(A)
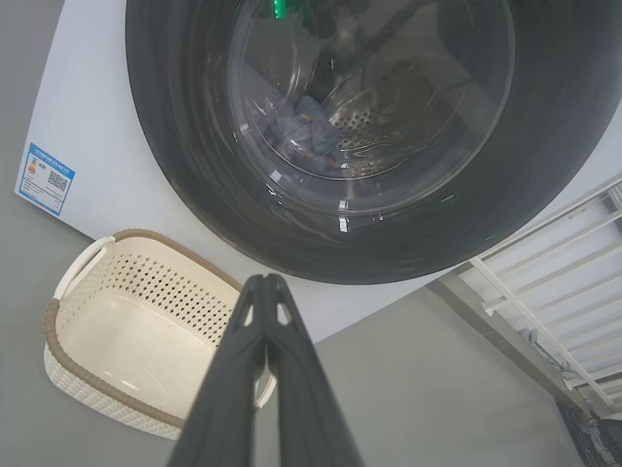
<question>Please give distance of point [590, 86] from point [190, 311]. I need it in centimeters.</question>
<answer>The distance is about 57 cm.</answer>
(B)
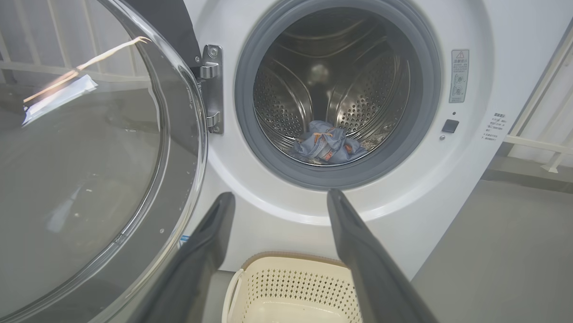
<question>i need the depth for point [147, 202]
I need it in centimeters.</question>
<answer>Roughly 28 cm.</answer>
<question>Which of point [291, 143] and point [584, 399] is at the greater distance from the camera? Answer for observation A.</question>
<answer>Point [584, 399] lies farther out.</answer>
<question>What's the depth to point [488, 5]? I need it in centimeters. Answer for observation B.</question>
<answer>Estimated at 27 cm.</answer>
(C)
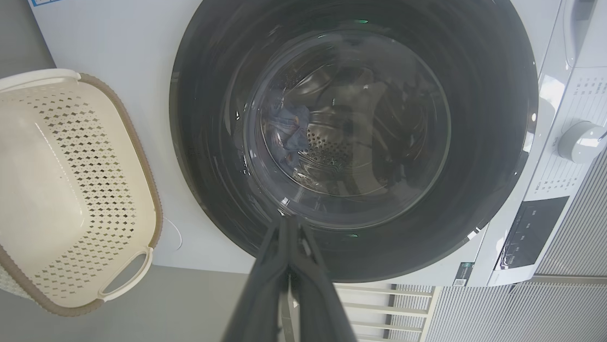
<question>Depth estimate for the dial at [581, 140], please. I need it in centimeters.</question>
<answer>Maybe 33 cm.</answer>
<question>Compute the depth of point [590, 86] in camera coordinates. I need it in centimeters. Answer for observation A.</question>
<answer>I'd say 29 cm.</answer>
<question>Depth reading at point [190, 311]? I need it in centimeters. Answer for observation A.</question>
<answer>Its depth is about 53 cm.</answer>
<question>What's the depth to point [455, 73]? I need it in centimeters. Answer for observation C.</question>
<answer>It's roughly 31 cm from the lens.</answer>
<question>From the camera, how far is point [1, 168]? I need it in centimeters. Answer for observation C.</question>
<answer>That's 35 cm.</answer>
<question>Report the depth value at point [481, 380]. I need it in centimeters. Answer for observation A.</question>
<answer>About 126 cm.</answer>
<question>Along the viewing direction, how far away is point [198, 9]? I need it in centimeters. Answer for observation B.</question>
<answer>Looks like 28 cm.</answer>
